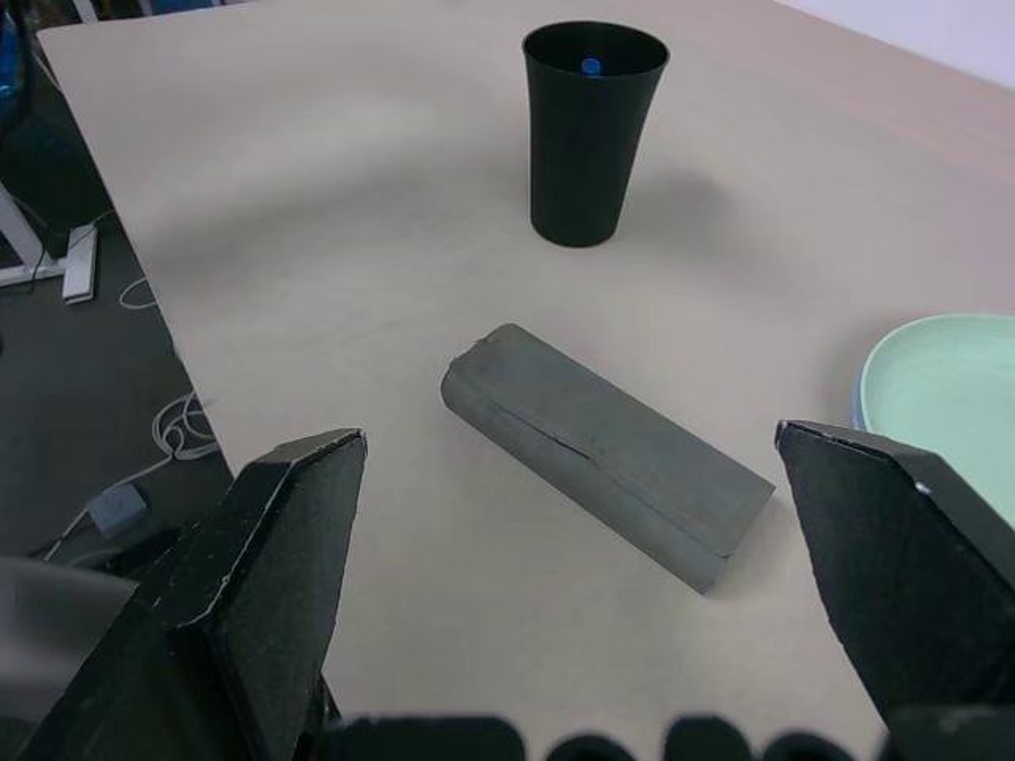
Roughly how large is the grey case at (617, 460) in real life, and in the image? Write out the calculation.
Actual size ≈ 14.7 cm
Edges: (460, 357), (739, 540)
Size in the image = √((739 - 460)² + (540 - 357)²) = 334 px
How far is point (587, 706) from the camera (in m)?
0.214
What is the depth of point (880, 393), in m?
0.282
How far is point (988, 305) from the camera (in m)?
0.344
